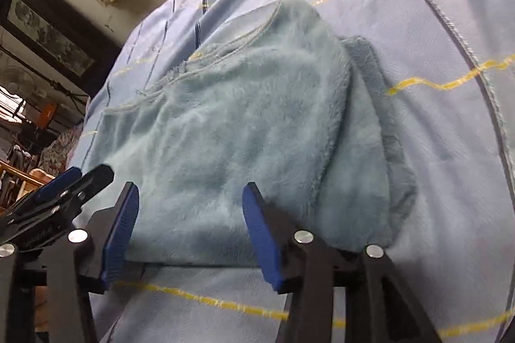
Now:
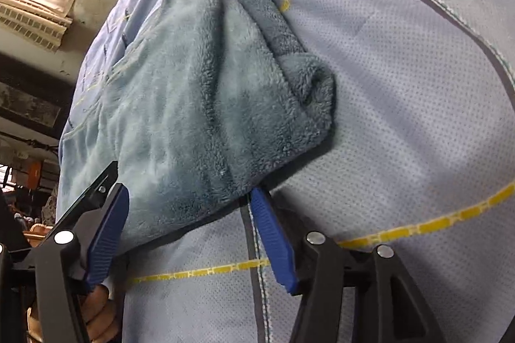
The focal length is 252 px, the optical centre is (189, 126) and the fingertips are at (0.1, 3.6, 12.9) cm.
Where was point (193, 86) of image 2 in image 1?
[310, 163]
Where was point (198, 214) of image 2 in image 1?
[253, 259]
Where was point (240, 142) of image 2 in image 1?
[334, 231]
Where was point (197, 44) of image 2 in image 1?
[324, 117]
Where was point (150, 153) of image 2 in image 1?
[223, 188]
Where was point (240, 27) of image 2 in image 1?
[367, 119]
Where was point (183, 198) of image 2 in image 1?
[247, 244]
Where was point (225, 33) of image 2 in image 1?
[348, 114]
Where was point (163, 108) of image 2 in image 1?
[257, 155]
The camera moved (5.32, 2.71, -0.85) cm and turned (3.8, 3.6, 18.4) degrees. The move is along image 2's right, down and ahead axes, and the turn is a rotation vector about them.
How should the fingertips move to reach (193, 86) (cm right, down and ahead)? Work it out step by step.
In image 1: (310, 163)
Lens distortion: noticeable, but triangulation still works here
With the camera's turn undone = (310, 163) rotated by (-3.8, -3.6, -18.4) degrees = (300, 142)
Parallax in x = 300 - 193 = 107 px
Pixels from centre = 300 - 189 = 111 px
Depth = (focal length * move right - pixels from centre * move ahead) / parallax = (252 * 5.32 - 111 * (-0.85)) / 107 = (1340.64 - (-94.35)) / 107 = 1434.99 / 107 = 13.4 cm
Right of the camera = (x - centre x) * depth / focal length = (193 - 189) * 13.4 / 252 = 0.2 cm
Down from the camera = (y - centre y) * depth / focal length = (86 - 126) * 13.4 / 252 = -2.1 cm
Offset = (right, down, depth) - fingertips = (0.2, -2.1, 13.4) - (0.1, 3.6, 12.9) = (0.1, -5.7, 0.5) cm
Between the fingers? no
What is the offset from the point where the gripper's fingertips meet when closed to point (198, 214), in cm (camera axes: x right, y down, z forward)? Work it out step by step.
In image 1: (253, 259)
Lens distortion: too large to triangulate
Estimated depth ~ 14.6 cm
Right of the camera ~ 0.5 cm
Down from the camera ~ 5.3 cm
Offset = (right, down, depth) - fingertips = (0.5, 5.3, 14.6) - (0.1, 3.6, 12.9) = (0.4, 1.7, 1.7) cm
Between the fingers? no
